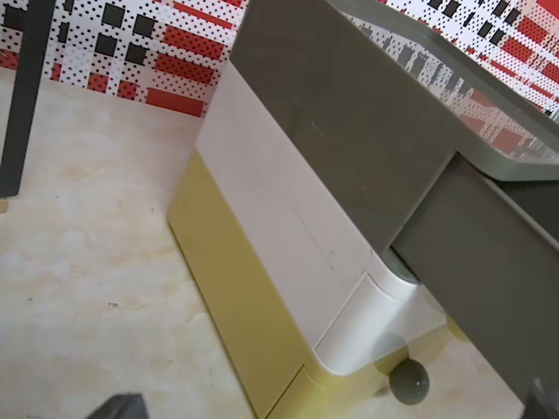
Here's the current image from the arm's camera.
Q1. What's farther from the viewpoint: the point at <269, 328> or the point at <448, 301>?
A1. point at <269, 328>

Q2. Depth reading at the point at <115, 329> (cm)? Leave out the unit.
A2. 29

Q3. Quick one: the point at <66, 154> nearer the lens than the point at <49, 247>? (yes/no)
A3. no

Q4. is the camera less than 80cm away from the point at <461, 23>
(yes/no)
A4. yes

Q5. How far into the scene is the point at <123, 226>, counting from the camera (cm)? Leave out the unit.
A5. 35

